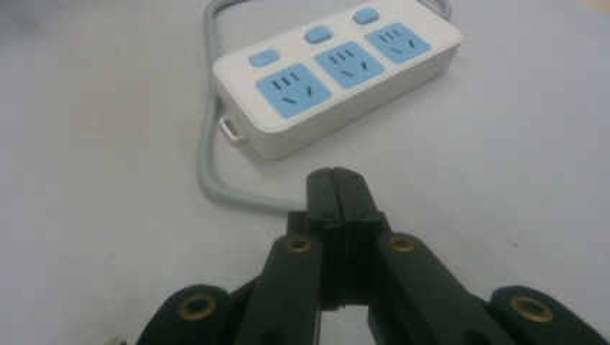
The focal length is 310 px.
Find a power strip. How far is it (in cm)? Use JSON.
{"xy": [308, 79], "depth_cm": 18.8}
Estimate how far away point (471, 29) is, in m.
0.27
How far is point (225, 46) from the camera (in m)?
0.24
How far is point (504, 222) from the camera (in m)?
0.18
